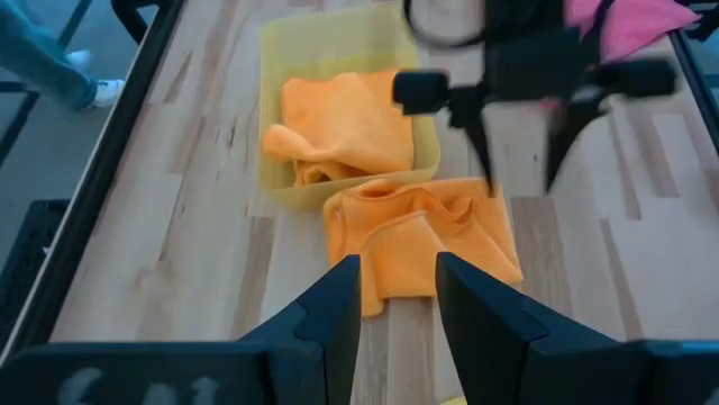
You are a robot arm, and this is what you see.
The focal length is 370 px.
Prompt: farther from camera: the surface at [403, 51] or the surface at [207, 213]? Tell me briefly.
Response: The surface at [403, 51] is further away.

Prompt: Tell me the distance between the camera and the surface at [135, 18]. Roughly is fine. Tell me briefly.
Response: Estimated at 59 centimeters.

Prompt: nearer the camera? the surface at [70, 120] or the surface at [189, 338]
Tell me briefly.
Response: That's the surface at [189, 338].

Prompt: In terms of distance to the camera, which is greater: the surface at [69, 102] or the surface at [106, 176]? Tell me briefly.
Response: It would be the surface at [69, 102].

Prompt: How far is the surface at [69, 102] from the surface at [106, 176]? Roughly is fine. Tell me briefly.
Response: Just about 159 centimeters.

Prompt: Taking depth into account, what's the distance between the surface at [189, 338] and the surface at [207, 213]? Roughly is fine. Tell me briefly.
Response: It's about 14 centimeters.

